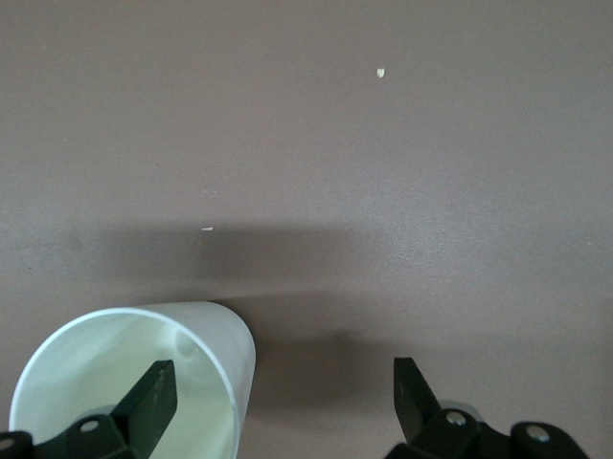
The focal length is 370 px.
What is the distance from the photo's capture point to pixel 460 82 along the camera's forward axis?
197 millimetres

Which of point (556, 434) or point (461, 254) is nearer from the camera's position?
point (556, 434)

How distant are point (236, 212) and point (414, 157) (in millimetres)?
100

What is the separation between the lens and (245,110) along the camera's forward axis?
20.3 cm

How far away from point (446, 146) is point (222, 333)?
14.6 cm

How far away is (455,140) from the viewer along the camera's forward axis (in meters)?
0.20

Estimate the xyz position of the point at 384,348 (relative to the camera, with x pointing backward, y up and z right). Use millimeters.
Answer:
(-194, -62, 40)

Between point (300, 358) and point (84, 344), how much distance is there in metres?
0.10

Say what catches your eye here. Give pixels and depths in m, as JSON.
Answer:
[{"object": "cup", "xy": [124, 373], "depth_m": 0.173}]

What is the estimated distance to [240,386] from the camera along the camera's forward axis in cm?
13.4

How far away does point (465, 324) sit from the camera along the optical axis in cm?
19.2

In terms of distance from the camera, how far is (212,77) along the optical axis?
20.4cm

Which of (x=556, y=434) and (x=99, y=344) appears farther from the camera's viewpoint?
(x=99, y=344)

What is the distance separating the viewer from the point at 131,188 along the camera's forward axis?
205 mm

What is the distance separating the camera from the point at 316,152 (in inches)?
7.86

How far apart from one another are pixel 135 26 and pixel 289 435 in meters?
0.24

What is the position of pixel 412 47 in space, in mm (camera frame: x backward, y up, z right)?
(-199, 99, 56)
